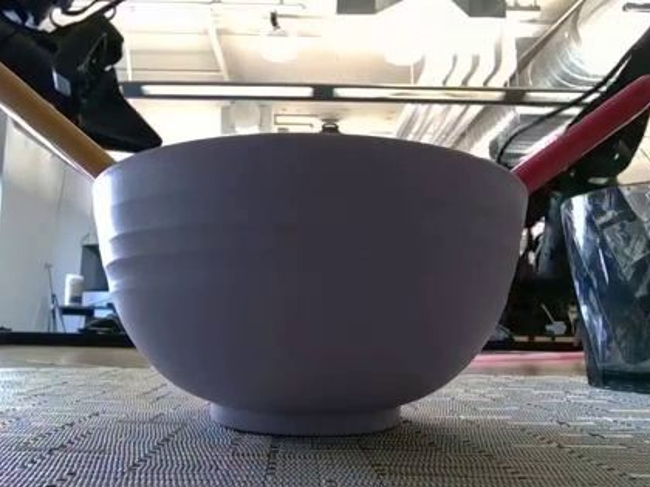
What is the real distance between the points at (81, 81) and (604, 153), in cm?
51.0
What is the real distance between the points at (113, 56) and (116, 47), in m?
0.01
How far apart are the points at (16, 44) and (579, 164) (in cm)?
56.5
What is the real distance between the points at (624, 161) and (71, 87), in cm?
54.3
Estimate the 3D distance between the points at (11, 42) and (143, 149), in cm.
14.4
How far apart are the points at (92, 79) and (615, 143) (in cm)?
50.8
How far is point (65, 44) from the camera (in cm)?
41.2
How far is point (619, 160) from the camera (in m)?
0.52
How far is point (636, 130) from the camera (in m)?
0.52
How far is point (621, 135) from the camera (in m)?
0.50
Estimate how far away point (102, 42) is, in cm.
42.7
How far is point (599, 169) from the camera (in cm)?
52.7
